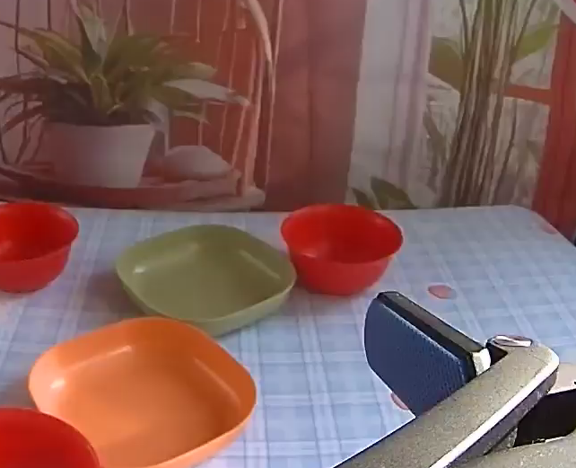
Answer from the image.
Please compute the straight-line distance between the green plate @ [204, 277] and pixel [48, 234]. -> 16.2 cm
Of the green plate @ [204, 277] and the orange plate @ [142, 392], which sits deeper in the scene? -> The green plate
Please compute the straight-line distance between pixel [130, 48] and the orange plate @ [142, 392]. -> 45.5 cm
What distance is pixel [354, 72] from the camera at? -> 84.1 cm
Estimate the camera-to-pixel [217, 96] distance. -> 82.8 cm
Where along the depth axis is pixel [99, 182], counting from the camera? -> 85.5 cm
